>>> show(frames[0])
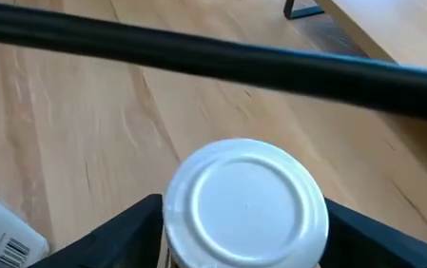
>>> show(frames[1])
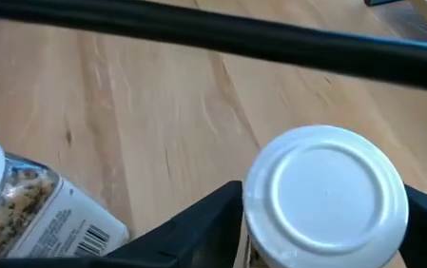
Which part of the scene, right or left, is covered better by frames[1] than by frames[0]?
left
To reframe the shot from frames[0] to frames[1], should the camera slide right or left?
left
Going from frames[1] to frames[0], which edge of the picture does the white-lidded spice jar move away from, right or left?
right
